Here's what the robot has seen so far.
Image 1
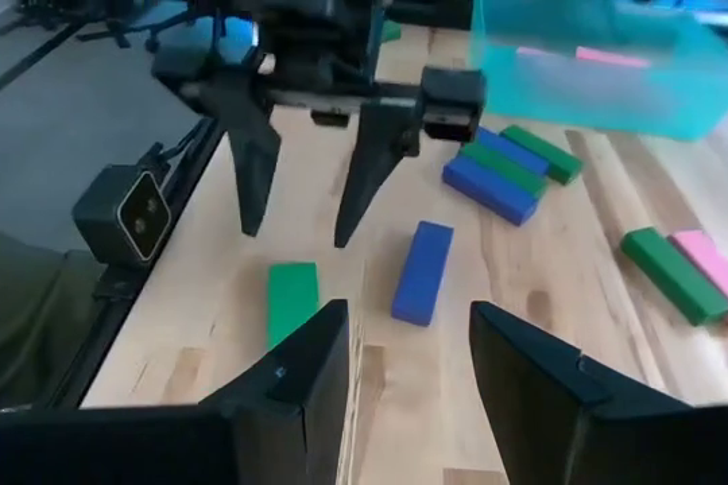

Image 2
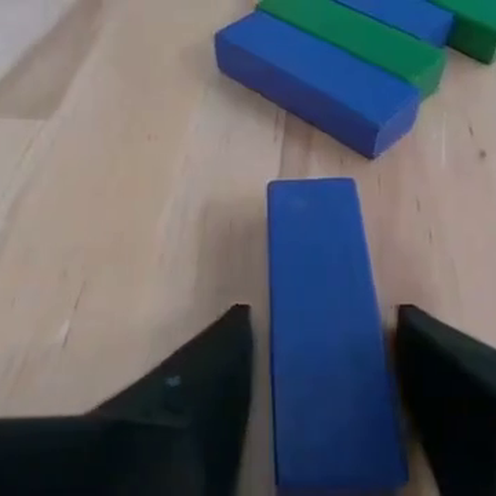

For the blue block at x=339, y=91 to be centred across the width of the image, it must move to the left.
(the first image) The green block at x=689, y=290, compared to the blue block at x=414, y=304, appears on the right side in the image.
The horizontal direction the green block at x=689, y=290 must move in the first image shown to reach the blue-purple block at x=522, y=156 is left.
